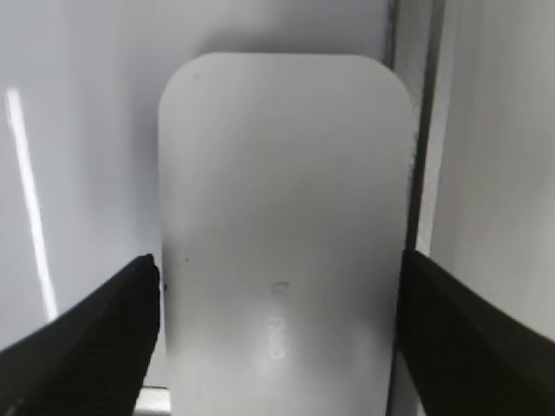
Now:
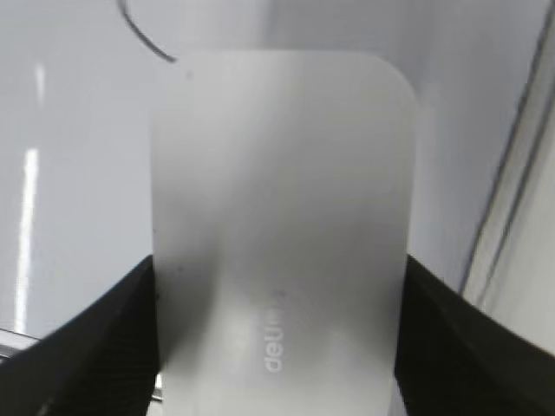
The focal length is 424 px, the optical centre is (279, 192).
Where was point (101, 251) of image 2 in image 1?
out of view
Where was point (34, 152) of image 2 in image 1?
out of view
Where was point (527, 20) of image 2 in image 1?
out of view
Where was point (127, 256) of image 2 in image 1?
out of view
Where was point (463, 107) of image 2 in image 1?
out of view
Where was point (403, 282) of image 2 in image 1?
on the gripper
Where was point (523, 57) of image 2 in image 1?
out of view
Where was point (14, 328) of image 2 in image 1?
out of view
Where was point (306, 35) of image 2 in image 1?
out of view
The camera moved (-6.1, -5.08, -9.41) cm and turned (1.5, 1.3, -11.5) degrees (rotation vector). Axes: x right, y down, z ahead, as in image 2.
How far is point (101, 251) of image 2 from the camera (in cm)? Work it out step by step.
Same point in image 1: out of view, so can't triangulate
Depth by eye ≈ 24.5 cm
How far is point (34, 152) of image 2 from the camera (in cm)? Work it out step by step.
Same point in image 1: out of view, so can't triangulate
Depth by eye ≈ 23.2 cm
